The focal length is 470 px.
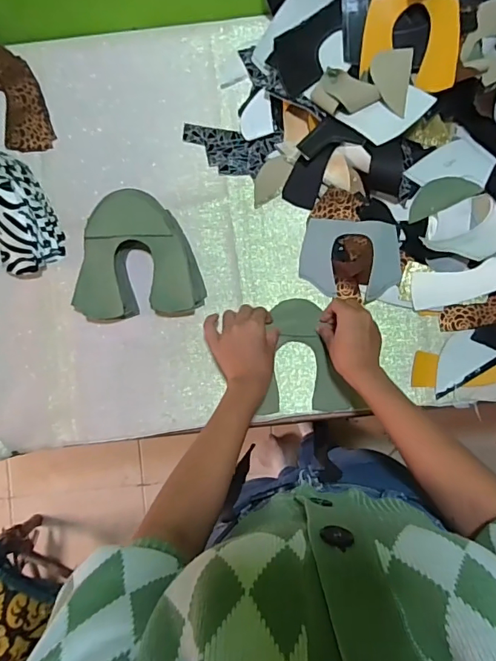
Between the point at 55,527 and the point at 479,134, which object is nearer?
the point at 479,134

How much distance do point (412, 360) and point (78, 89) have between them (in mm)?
632

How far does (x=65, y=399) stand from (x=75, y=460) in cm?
83.8

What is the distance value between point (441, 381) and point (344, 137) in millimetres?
361

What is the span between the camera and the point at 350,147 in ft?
2.107

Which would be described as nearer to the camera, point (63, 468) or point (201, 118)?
point (201, 118)

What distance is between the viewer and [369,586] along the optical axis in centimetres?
25.1

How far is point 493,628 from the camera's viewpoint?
20.4 cm

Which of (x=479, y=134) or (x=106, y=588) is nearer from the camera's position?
(x=106, y=588)

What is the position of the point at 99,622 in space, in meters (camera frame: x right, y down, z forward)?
(-0.090, 0.176, 0.275)

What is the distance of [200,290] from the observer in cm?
68.8

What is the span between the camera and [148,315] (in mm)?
698

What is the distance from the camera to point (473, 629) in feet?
0.673

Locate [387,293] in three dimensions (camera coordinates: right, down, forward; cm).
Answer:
(20.2, -5.3, 66.3)

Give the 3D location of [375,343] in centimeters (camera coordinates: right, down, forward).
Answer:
(16.2, 1.7, 58.0)

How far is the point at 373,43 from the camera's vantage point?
65.3 cm

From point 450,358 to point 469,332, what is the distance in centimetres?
4.5

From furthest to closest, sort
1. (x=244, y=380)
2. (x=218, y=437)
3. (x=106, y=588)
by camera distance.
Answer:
(x=244, y=380), (x=218, y=437), (x=106, y=588)

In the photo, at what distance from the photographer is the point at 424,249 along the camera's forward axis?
64.7 centimetres

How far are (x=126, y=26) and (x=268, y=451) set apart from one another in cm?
104.0

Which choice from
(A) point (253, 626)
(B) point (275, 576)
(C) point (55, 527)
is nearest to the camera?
(A) point (253, 626)

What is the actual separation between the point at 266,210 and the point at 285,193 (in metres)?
0.036

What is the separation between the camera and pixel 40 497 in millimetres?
1424
